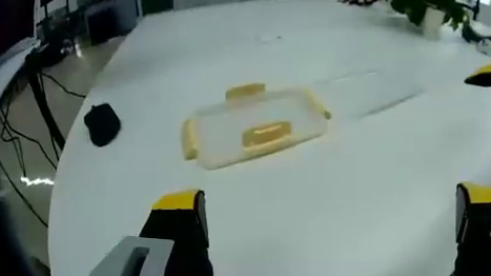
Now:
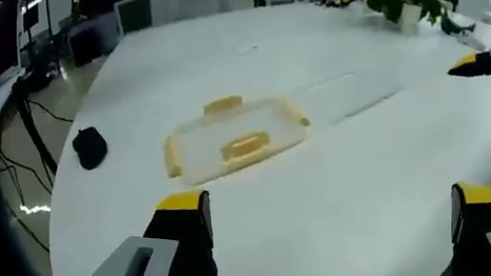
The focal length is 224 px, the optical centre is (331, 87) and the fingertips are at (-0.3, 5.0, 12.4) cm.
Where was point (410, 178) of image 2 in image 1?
[423, 178]
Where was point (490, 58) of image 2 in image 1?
out of view
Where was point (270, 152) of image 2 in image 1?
[291, 142]
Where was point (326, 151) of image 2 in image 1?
[347, 145]
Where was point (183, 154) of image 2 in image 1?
[201, 137]
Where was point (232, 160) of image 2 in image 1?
[253, 147]
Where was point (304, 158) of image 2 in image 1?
[324, 151]
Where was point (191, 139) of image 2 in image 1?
[212, 122]
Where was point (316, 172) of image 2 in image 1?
[336, 165]
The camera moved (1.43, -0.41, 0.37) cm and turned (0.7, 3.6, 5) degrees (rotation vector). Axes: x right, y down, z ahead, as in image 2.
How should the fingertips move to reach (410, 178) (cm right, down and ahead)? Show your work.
Match in image 1: (423, 178)
Lens distortion: too large to triangulate
Estimated depth ≈ 23.7 cm
Right of the camera ≈ 9.4 cm
Down from the camera ≈ 10.7 cm
Offset = (right, down, depth) - fingertips = (9.4, 10.7, 23.7) - (-0.3, 5.0, 12.4) = (9.7, 5.7, 11.3) cm
If I closed now, would that point be between the fingertips? no
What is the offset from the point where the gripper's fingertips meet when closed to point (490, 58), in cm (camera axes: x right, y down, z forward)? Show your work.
Match in image 1: out of view, so can't triangulate
Estimated depth ≈ 23.8 cm
Right of the camera ≈ 21.0 cm
Down from the camera ≈ -3.8 cm
Offset = (right, down, depth) - fingertips = (21.0, -3.8, 23.8) - (-0.3, 5.0, 12.4) = (21.3, -8.8, 11.4) cm
If I closed now, would that point be between the fingertips? no
